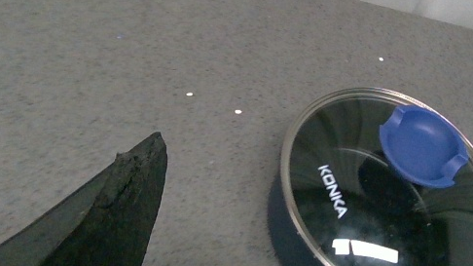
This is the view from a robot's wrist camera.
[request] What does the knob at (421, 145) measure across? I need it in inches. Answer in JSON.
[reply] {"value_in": 2.2}
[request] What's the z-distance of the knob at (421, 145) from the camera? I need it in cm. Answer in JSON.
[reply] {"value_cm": 25.9}
